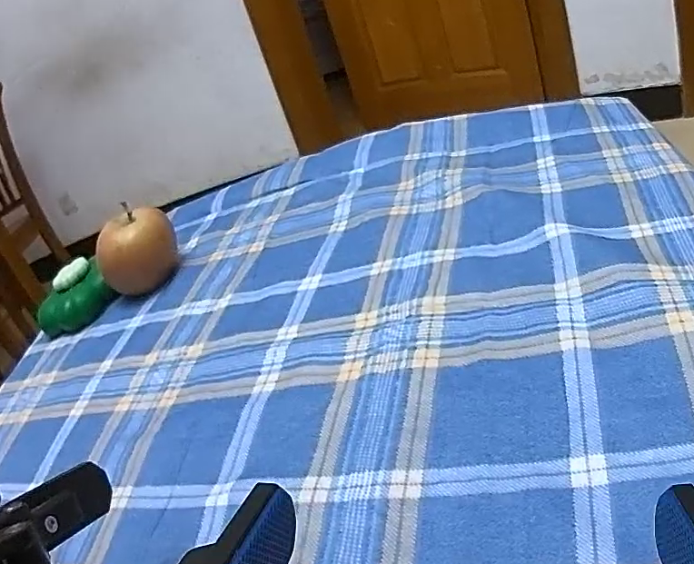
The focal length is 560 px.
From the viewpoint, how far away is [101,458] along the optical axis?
0.281 m

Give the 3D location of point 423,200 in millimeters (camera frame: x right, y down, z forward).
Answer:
(52, -57, 385)

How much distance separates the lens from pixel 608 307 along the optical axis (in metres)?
0.231

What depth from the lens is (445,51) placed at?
1.979m

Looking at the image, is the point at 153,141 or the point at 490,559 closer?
the point at 490,559

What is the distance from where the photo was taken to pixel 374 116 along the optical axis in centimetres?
228.6

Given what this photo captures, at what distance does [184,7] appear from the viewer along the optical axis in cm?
172.5

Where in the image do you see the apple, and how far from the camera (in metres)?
(136, 250), 0.407 metres

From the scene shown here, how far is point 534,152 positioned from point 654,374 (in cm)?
24.0

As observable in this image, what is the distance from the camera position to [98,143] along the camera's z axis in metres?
2.080

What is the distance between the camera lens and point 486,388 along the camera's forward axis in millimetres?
221

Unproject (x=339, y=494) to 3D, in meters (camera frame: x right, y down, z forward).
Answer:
(-0.005, 0.080, 0.205)

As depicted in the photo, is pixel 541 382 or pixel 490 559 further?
pixel 541 382

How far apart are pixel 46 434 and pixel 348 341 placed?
218 mm

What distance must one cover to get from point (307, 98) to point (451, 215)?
5.559ft

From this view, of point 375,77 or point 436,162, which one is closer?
point 436,162

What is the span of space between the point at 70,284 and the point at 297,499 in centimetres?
33.4

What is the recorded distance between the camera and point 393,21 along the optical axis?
199.7 centimetres
